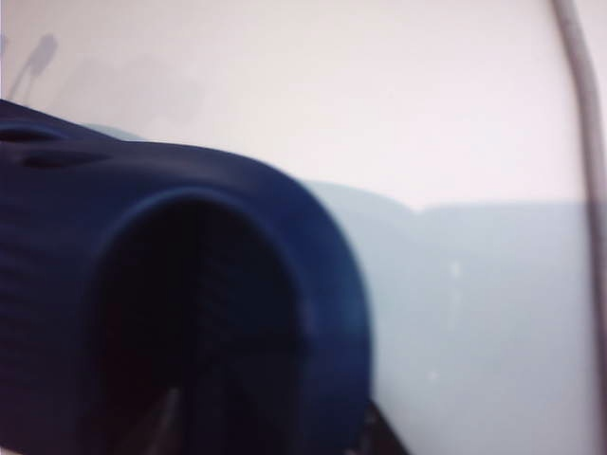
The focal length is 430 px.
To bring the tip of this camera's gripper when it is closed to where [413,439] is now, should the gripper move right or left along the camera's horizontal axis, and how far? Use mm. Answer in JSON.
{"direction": "right", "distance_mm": 53}

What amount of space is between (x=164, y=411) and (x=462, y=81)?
0.198 metres

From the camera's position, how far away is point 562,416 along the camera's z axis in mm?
161

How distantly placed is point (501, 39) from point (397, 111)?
0.058m

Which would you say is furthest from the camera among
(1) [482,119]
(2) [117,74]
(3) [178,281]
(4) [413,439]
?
(2) [117,74]

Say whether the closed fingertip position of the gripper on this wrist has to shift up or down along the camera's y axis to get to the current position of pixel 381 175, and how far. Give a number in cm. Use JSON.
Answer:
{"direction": "up", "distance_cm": 6.3}

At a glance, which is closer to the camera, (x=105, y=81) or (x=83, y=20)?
(x=105, y=81)

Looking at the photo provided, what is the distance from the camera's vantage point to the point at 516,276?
181mm

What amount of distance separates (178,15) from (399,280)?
275mm

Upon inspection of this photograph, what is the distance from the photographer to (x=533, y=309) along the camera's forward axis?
17.5 cm

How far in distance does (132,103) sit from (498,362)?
310 mm

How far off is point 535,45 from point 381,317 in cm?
14.6

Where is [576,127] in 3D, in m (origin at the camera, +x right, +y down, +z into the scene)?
(0.114, -0.042, 0.184)

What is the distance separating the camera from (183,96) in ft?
1.026

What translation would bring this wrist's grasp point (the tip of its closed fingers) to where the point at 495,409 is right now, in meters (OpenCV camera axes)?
(0.083, 0.036, 0.077)

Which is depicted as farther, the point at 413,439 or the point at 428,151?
the point at 428,151

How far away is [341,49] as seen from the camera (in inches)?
10.04

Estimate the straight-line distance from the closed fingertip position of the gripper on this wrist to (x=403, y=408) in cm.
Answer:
11.4

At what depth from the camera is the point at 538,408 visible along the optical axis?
0.166 metres

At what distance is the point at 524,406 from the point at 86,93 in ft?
1.281

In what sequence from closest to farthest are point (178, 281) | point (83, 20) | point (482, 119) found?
point (178, 281) < point (482, 119) < point (83, 20)

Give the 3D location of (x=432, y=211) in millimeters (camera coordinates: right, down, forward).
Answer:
(58, -7, 205)

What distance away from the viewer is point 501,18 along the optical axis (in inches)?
8.36

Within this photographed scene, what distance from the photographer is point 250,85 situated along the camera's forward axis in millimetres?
283

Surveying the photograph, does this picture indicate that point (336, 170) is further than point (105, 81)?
No

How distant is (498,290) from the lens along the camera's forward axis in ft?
0.599

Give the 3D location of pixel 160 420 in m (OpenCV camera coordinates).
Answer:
(-0.028, 0.037, 0.083)
